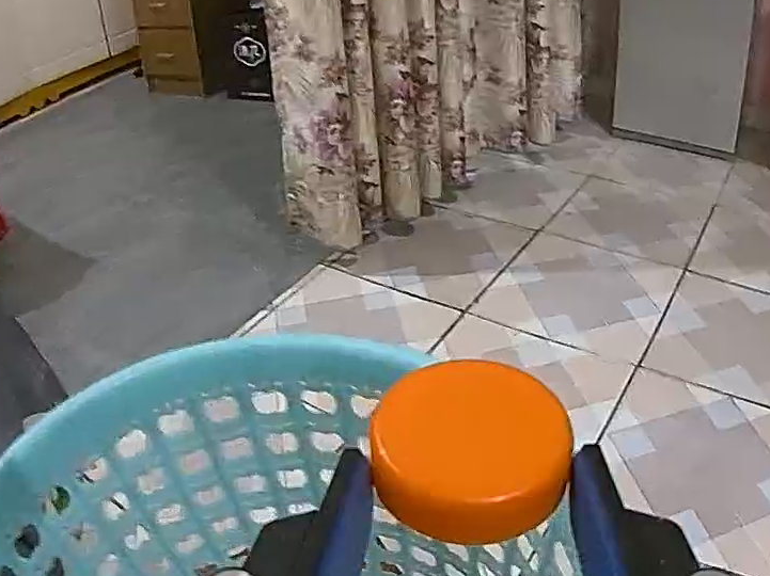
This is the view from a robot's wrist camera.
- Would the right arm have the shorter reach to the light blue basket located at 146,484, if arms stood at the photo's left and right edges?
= no
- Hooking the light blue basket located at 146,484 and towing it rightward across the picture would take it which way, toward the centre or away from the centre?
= toward the centre
